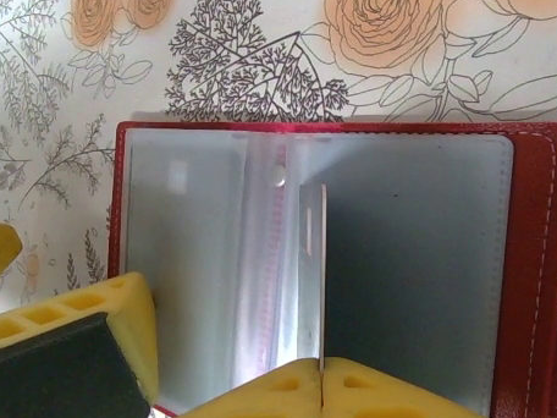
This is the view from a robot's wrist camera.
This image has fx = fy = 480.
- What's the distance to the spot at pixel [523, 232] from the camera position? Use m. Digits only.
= 0.100
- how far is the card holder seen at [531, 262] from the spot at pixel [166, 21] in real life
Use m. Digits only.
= 0.154
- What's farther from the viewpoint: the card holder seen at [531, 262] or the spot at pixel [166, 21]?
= spot at pixel [166, 21]
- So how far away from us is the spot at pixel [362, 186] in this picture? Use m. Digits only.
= 0.126
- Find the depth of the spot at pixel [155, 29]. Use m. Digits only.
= 0.188
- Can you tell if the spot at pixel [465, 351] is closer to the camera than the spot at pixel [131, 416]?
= yes
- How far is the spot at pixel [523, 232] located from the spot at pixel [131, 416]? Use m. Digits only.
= 0.116
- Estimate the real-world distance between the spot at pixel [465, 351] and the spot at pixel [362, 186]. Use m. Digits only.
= 0.048
